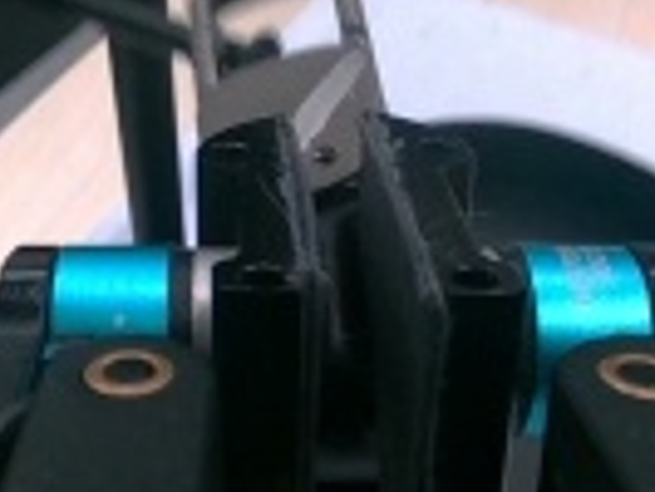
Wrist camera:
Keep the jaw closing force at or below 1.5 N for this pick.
Operator: distance from camera to the point @ x=337, y=140?
Robot: 4.5 inches, roughly.
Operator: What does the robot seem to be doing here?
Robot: Probably gripping or reaching for an item
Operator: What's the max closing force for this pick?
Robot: 1.5 N
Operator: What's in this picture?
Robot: A blurry close-up of a black two-jaw gripper with bright blue cylindrical parts, with a grey metallic item just beyond the jaws and a dark rounded object behind.
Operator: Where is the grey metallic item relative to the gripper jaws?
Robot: It's just beyond the tips of the two jaws.
Operator: Along the viewing direction, how far away is the surface at x=61, y=430?
Robot: Estimated at 2.7 inches.
